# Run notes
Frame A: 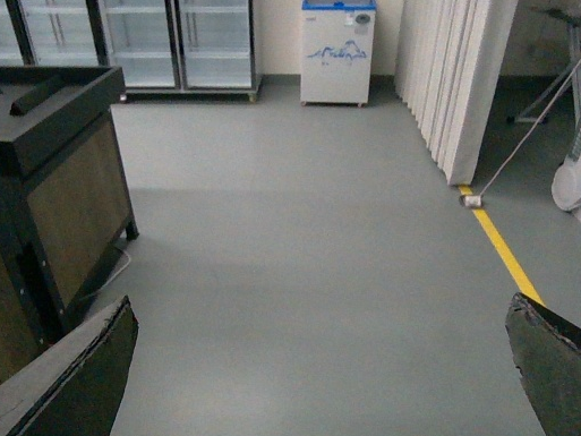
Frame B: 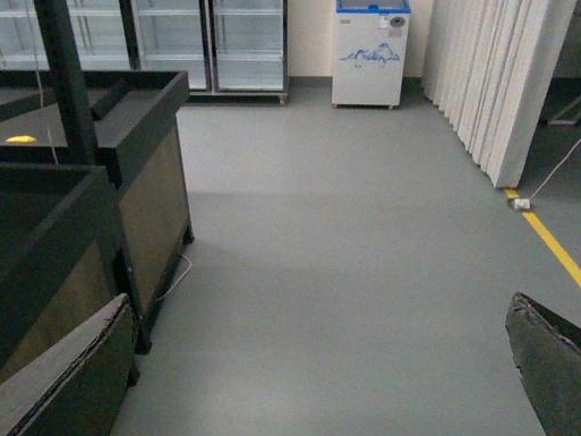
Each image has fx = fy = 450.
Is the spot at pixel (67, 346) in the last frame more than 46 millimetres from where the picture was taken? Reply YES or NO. YES.
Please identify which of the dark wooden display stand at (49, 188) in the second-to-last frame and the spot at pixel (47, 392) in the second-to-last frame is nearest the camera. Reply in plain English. Depth-wise, of the dark wooden display stand at (49, 188) in the second-to-last frame and the spot at pixel (47, 392) in the second-to-last frame, the nearer is the spot at pixel (47, 392) in the second-to-last frame.
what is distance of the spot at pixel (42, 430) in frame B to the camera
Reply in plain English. Measured from the camera, the spot at pixel (42, 430) in frame B is 67 millimetres away.
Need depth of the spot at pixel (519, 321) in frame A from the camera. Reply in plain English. Measured from the camera, the spot at pixel (519, 321) in frame A is 98 millimetres away.
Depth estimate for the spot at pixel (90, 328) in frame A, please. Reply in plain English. The distance between the lens and the spot at pixel (90, 328) in frame A is 85 millimetres.
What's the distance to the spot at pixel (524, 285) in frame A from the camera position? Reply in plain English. Seen from the camera, the spot at pixel (524, 285) in frame A lies at a depth of 1377 millimetres.
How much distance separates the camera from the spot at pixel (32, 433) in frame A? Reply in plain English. The distance from the camera to the spot at pixel (32, 433) in frame A is 65 millimetres.
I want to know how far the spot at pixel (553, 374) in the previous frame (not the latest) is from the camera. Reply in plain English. The spot at pixel (553, 374) in the previous frame (not the latest) appears at a camera distance of 87 millimetres.
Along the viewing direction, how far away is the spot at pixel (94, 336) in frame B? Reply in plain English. The estimated depth of the spot at pixel (94, 336) in frame B from the camera is 83 millimetres.
